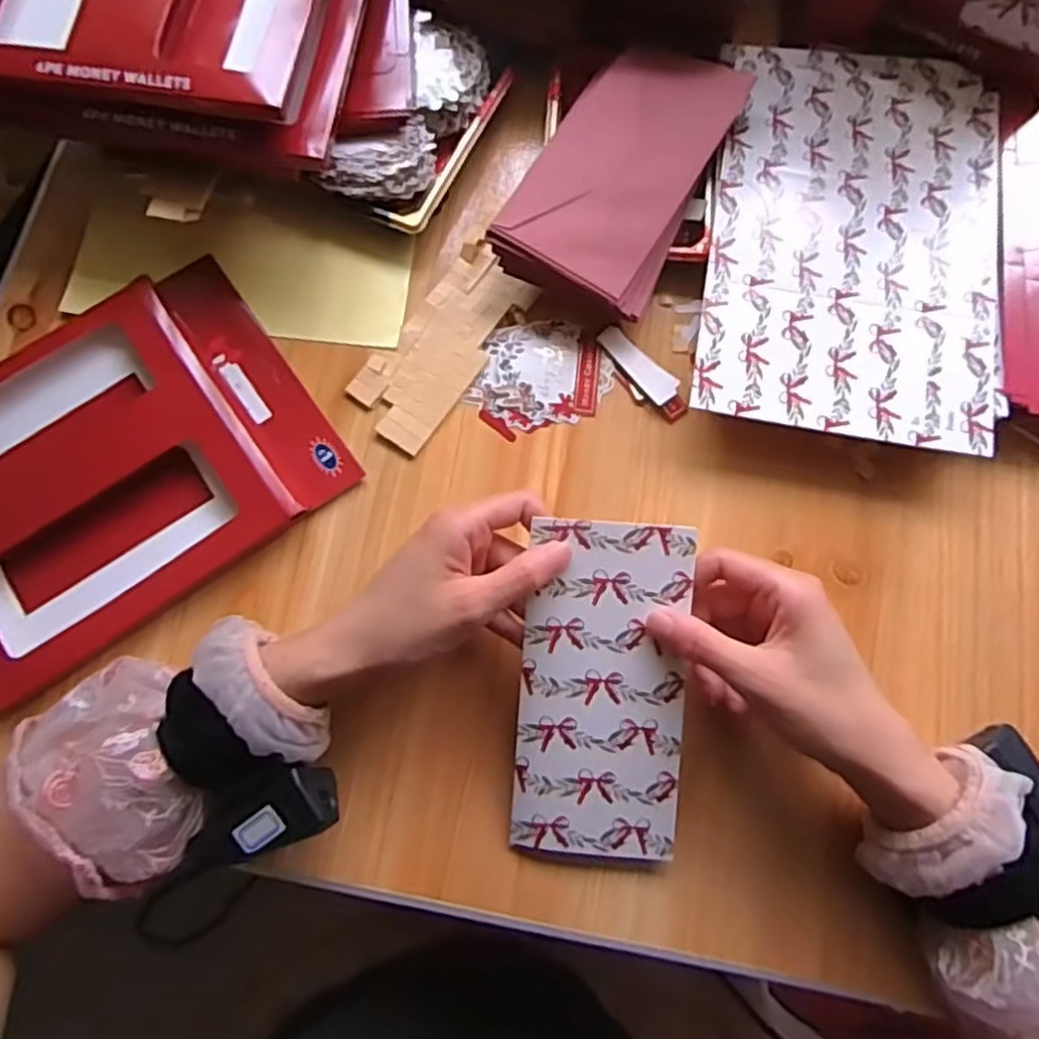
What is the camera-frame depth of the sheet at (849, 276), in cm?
44.3
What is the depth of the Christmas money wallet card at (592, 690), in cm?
36.7
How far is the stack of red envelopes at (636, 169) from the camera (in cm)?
45.5
